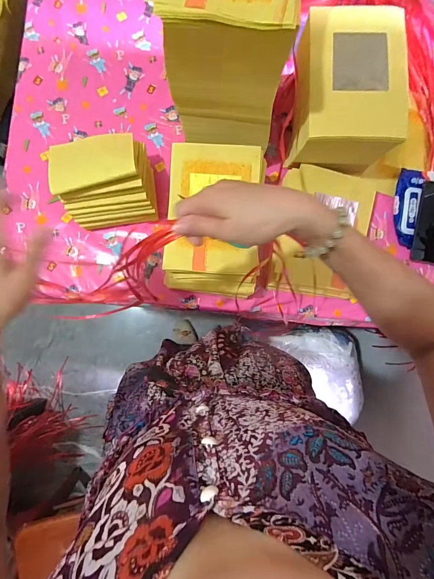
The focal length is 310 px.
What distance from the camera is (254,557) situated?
163 mm

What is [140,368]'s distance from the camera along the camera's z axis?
0.665 m

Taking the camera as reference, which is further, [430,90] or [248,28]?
[430,90]

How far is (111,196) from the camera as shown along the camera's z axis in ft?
1.906

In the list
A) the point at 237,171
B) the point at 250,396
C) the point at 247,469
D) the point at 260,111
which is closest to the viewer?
the point at 247,469

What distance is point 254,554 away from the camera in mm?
164

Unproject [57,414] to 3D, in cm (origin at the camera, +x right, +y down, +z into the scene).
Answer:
(-67.8, 52.9, 132.9)

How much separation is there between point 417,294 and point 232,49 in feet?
1.191

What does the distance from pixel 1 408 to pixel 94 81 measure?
68.9cm

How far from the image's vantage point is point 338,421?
315 millimetres

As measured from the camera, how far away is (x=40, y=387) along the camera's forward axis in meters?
1.329

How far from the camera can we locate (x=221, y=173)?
556 mm

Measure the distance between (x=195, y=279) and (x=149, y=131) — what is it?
363 mm

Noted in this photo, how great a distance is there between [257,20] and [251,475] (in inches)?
17.80

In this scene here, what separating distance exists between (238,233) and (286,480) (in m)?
0.193

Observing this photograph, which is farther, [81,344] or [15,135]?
[81,344]

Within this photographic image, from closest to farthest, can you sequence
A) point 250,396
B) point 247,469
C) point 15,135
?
point 247,469, point 250,396, point 15,135

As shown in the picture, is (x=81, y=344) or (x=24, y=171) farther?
(x=81, y=344)

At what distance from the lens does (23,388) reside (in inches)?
52.43

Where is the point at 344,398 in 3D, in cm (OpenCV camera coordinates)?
(34.5, 29.4, 85.5)

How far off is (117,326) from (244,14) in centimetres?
121.4

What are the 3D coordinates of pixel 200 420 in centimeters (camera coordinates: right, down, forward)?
(-1.6, 12.3, 29.7)

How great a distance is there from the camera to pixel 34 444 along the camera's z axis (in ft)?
4.130
